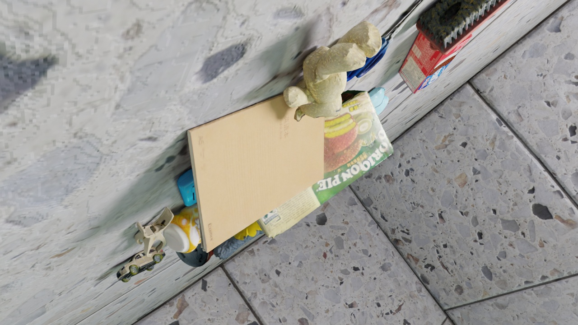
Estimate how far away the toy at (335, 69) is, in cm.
42.0
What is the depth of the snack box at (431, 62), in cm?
71.8
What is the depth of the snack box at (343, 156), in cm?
62.8
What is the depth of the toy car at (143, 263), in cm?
73.6
